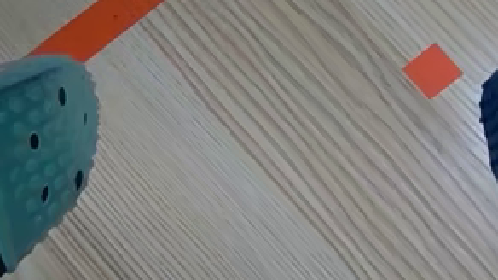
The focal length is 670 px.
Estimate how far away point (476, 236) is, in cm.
28.5
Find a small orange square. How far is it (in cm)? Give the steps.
Location: (430, 70)
Endpoints: (418, 54), (446, 87)
Span in the image = √((446 − 418)² + (87 − 54)²) = 43 px
True span ≈ 1.9 cm
Depth = focal length × true span / span in the image = 670 × 1.9 / 43 = 29.6 cm
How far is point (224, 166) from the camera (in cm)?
29.0
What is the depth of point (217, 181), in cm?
28.8
